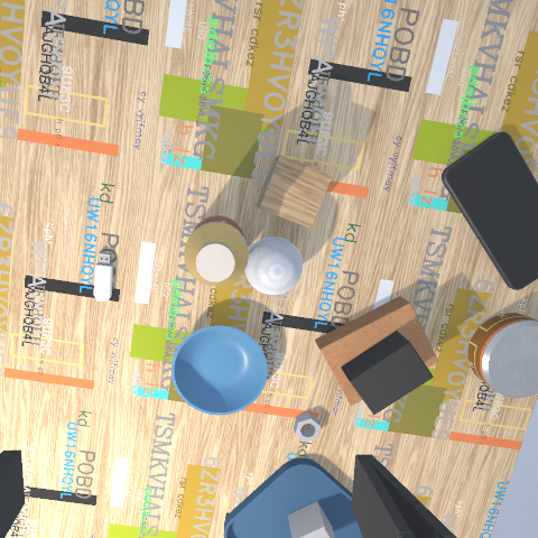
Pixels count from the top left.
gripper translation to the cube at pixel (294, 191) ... 7.2 cm to the right, 5.9 cm up, 30.2 cm forward
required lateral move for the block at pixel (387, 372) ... Right
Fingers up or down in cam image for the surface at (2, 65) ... Up
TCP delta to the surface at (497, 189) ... 28.1 cm to the right, 5.9 cm up, 34.2 cm forward
